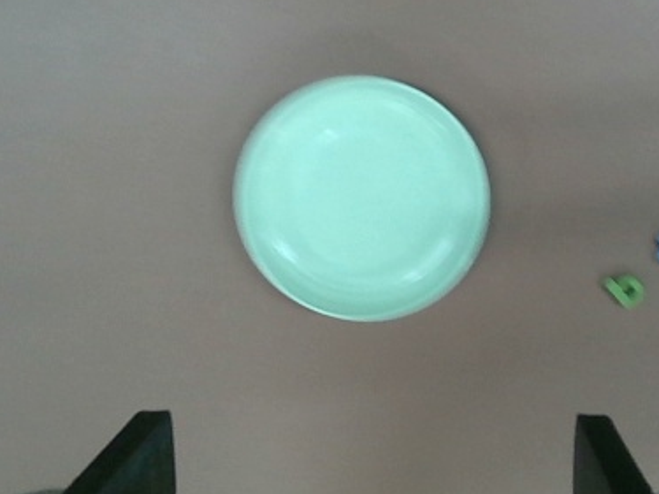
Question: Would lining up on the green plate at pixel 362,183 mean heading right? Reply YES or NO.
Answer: NO

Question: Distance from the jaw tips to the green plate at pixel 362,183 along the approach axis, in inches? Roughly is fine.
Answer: approximately 16 inches

